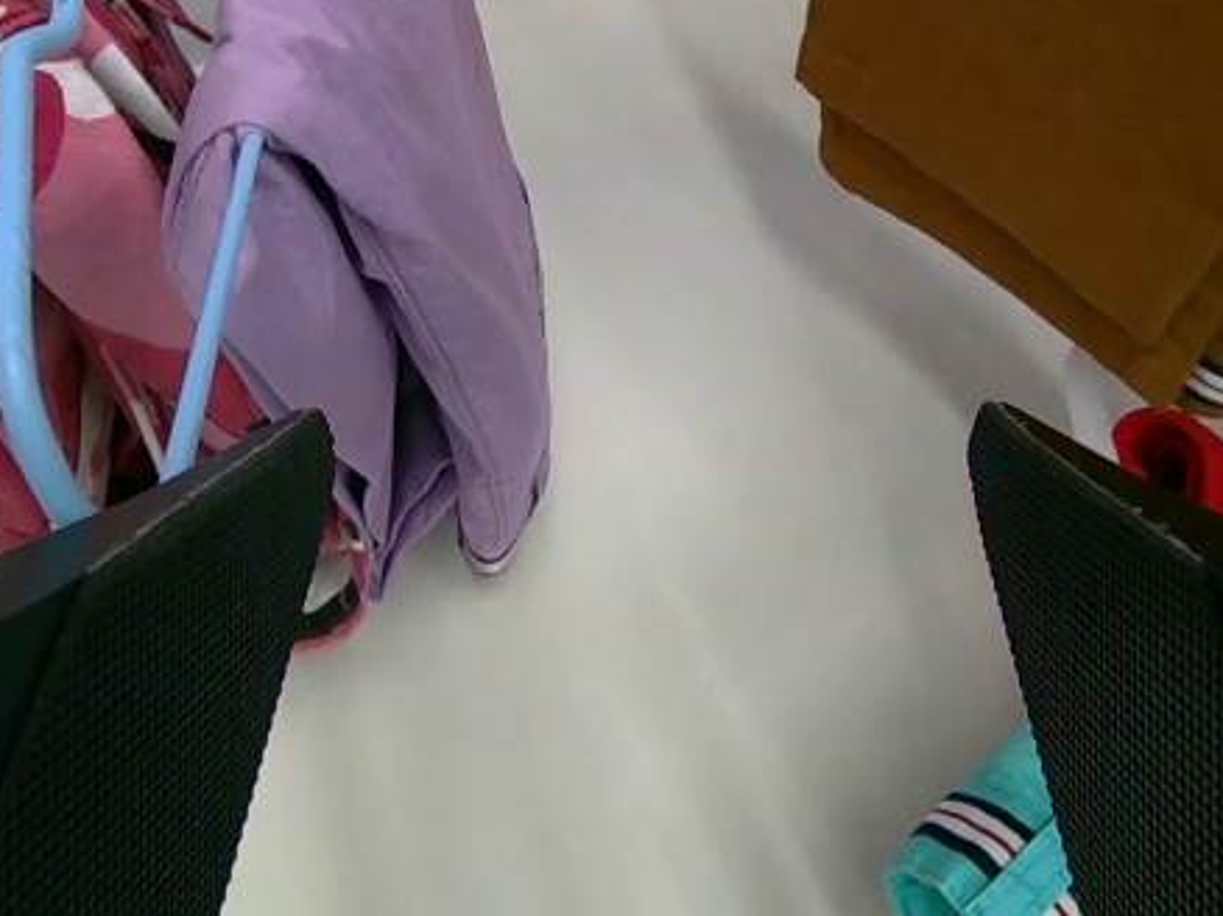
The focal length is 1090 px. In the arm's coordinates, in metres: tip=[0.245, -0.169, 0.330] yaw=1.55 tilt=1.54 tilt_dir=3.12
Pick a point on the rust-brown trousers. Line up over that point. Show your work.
Rust-brown trousers: at (1174, 26)
Going straight down, the gripper lands at: (680, 880)
Offset right in the image ≈ 0.146 m
Offset up in the image ≈ 0.171 m
Image right, in the arm's axes = (cos(yaw), sin(yaw)) = (cos(1.55), sin(1.55)) = (0.021, 1.000)
Image up, in the arm's axes = (-sin(yaw), cos(yaw)) = (-1.000, 0.021)
Move = offset right * image right + offset up * image up = 0.146 * (0.021, 1.000) + 0.171 * (-1.000, 0.021) = (-0.168, 0.150) m
New position = tip + move = (0.245, -0.169) + (-0.168, 0.150) = (0.077, -0.019) m
Distance to move = sqrt((-0.168)^2 + 0.150^2) = 0.225 m
Lined up before the move (within 0.02 m)? 0.225 >= 0.02, so no
